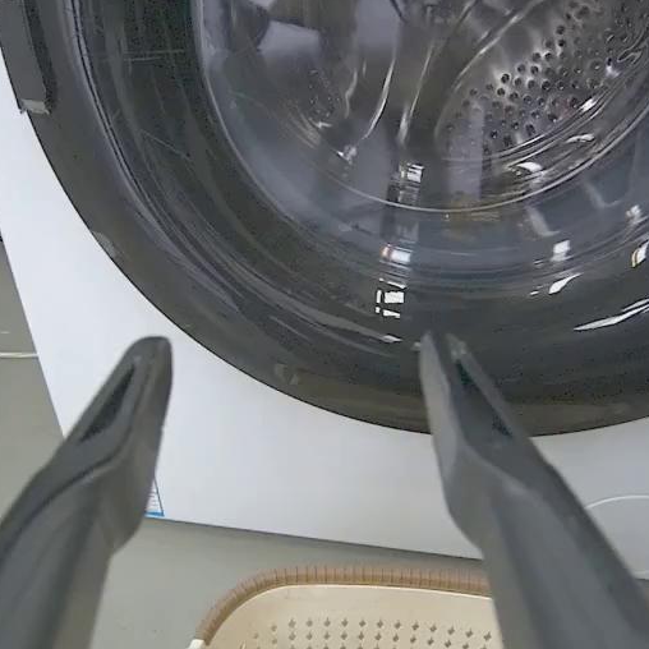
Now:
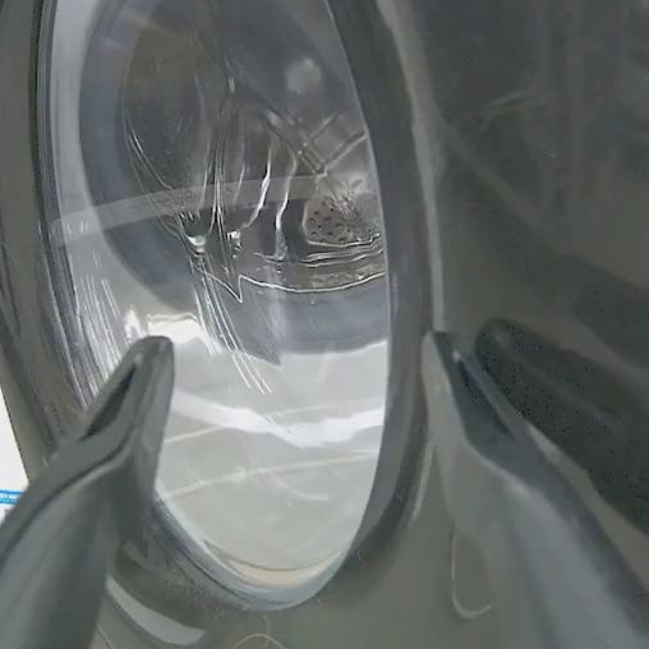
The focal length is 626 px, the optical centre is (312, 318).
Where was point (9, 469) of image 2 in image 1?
hidden
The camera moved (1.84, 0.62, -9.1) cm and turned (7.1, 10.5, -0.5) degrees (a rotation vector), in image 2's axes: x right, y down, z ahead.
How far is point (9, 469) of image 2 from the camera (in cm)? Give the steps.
Match in image 1: hidden, so can't triangulate
Estimated depth ~ 56.2 cm
